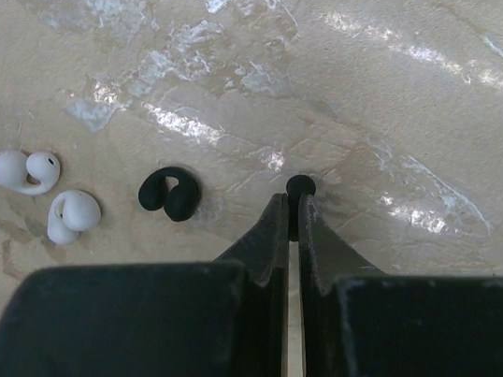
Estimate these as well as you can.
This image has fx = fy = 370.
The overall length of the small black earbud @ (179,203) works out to 3cm.
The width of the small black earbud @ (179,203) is 2cm.
